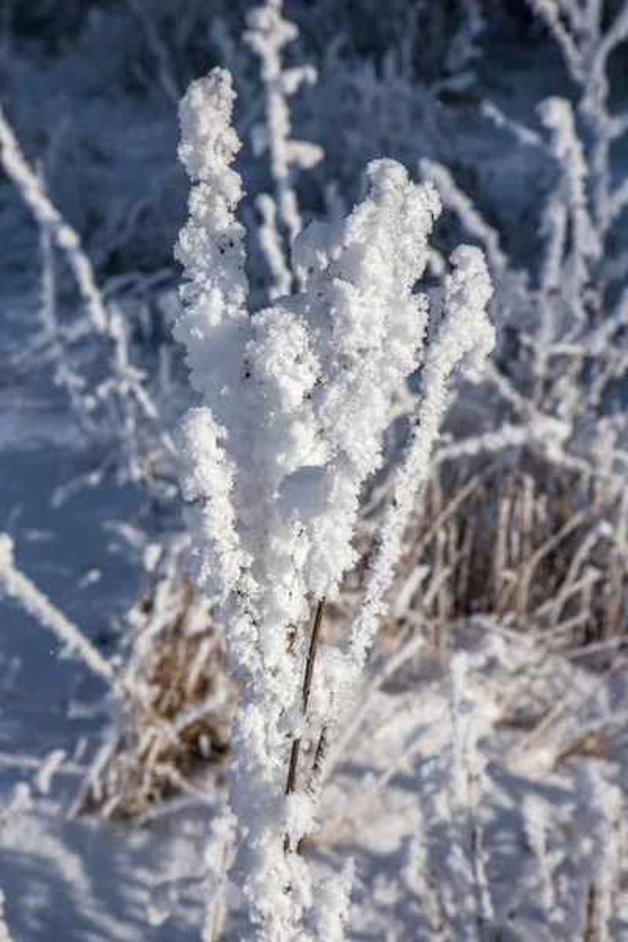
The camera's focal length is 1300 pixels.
open gripper how much for the icy branch tip near [208, 124]?
=> A grasp on the icy branch tip near [208, 124] requires a jaw opening of about 2.6 centimetres.
Distance of the icy branch tip near [208, 124] from the lens?
=> The picture puts the icy branch tip near [208, 124] at a depth of 60.1 centimetres.
Along whichever side is longest, how long is the icy branch tip near [208, 124]?
=> End to end, the icy branch tip near [208, 124] spans about 5.1 centimetres.
